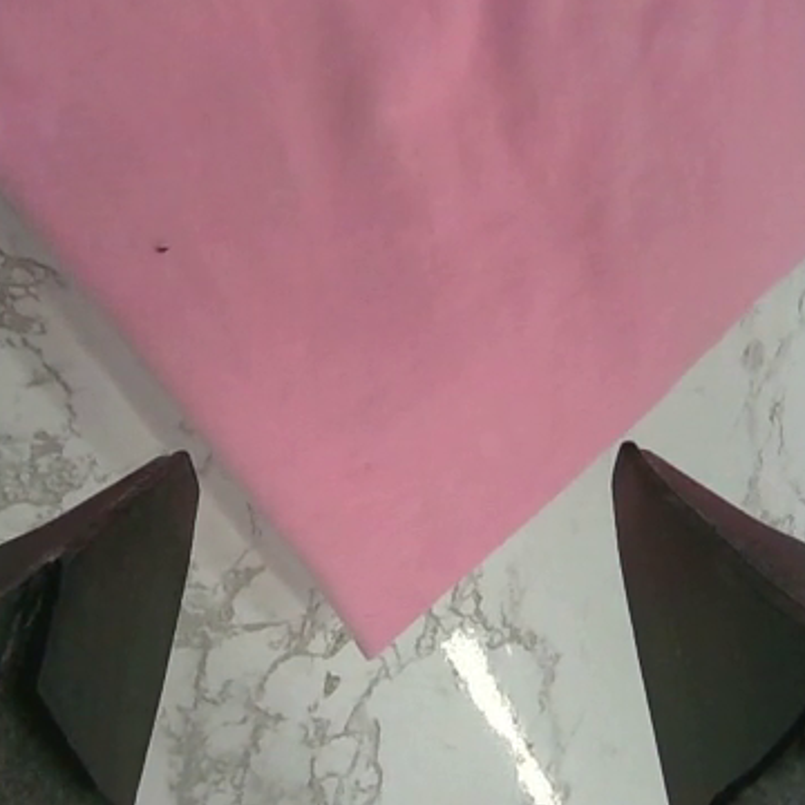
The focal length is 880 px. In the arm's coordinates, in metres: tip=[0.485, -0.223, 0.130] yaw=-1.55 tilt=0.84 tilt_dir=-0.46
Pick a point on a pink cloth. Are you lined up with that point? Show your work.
Pink cloth: pixel (412, 124)
Going straight down, the gripper lands at: (243, 383)
Error right in the picture ≈ 0.046 m
Error up in the picture ≈ 0.067 m
Picture right, in the arm's axes = (cos(yaw), sin(yaw)) = (cos(-1.55), sin(-1.55)) = (0.021, -1.000)
Picture up, in the arm's axes = (-sin(yaw), cos(yaw)) = (1.000, 0.021)
Move = error right · picture right + error up · picture up = 0.046 · (0.021, -1.000) + 0.067 · (1.000, 0.021) = (0.068, -0.045) m
New position = tip + move = (0.485, -0.223) + (0.068, -0.045) = (0.553, -0.268) m
Distance to move = √(0.068² + (-0.045)²) = 0.082 m
Lined up (within 0.02 m)? 0.082 ≥ 0.02, so no
